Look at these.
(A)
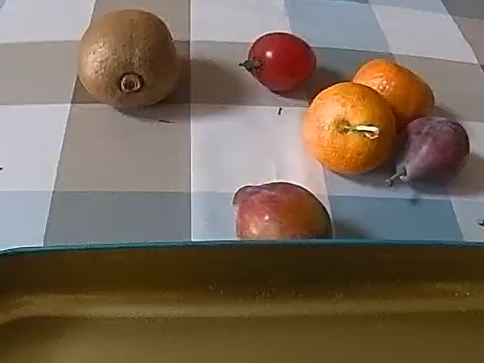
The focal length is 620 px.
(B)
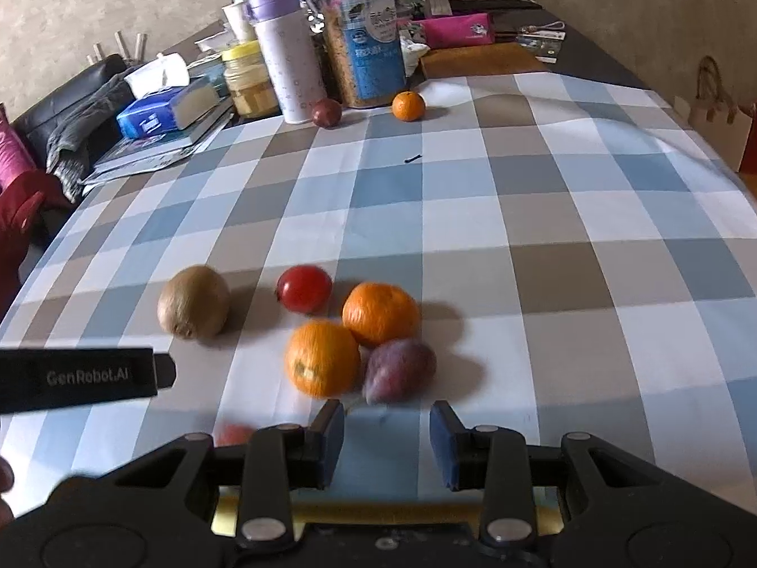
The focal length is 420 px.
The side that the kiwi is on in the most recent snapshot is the left.
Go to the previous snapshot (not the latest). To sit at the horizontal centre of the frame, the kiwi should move right.
